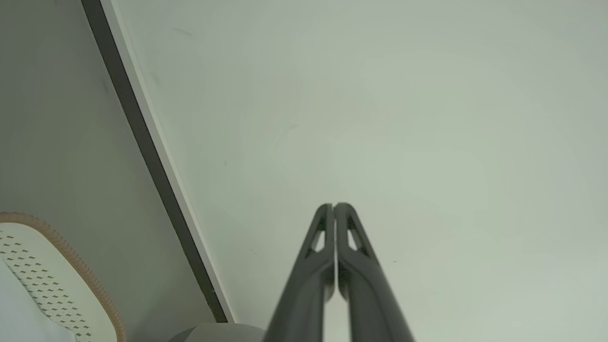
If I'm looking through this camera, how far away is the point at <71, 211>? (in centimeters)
54.1
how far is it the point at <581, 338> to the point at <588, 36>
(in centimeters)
92.5
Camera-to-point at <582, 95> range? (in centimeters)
53.9
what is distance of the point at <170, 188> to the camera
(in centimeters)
77.1
